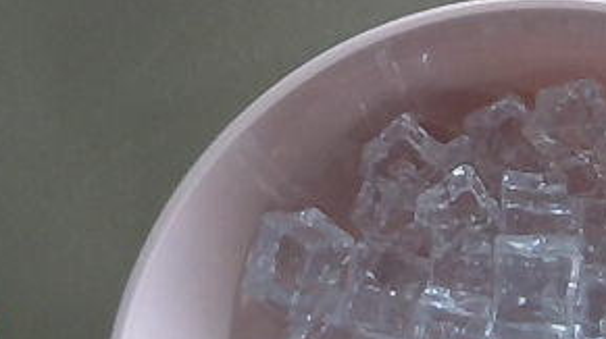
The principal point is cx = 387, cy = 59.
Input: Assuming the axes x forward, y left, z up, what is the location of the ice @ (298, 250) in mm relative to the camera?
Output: (275, 25, -55)
